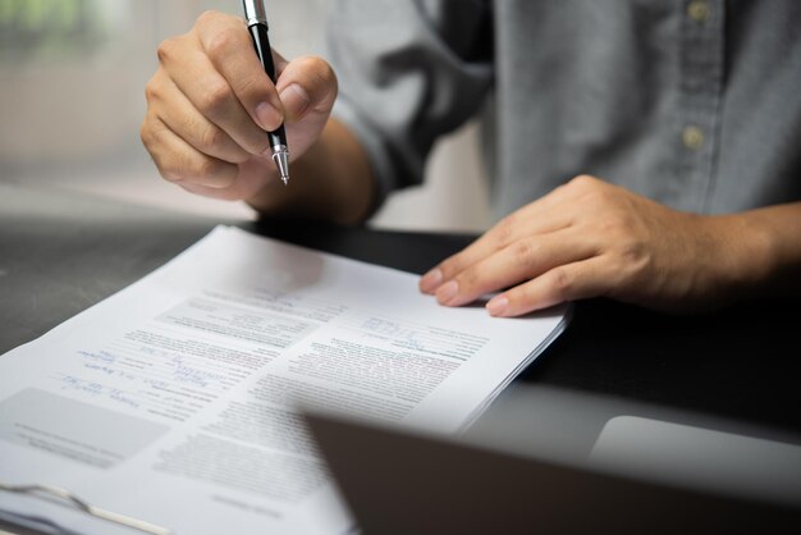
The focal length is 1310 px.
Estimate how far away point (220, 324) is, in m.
0.656
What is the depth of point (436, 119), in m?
0.973
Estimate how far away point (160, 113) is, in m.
0.713
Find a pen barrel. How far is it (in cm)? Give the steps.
Position in the image: (270, 71)
Edge pixels: (259, 24), (279, 145)
Apparent span = √((279 − 259)² + (145 − 24)²) = 123 px
Physical span ≈ 6.3 cm
Depth = focal length × physical span ÷ apparent span = 1310 × 6.3 ÷ 123 = 67.1 cm
